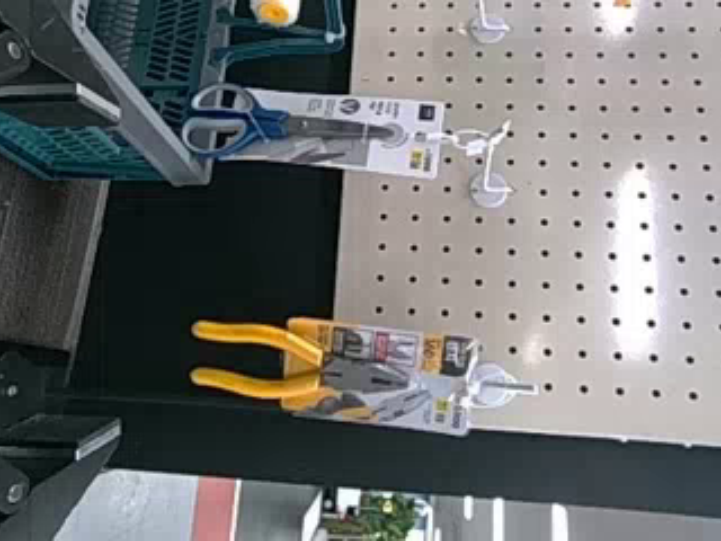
**Along the viewing direction, how far away is pixel (305,246) (metres)?**
0.483 meters

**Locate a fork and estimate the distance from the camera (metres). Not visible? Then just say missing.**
missing

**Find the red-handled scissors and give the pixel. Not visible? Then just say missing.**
missing

**Point to the scissors. Not visible? Then just say missing.**
(289,122)

**How much distance separates the camera from pixel (303,102) (metres)?**
0.401 meters

